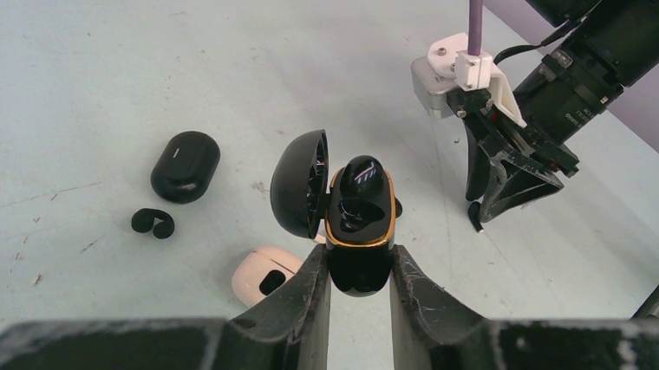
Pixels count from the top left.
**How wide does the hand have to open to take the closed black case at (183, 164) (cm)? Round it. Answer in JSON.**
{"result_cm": 4}

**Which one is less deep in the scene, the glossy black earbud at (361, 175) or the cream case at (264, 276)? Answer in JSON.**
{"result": "glossy black earbud"}

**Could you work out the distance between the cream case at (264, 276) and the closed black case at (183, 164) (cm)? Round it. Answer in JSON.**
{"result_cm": 11}

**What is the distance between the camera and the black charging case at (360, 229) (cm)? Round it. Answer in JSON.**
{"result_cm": 12}

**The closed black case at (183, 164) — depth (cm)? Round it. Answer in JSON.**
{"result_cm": 27}

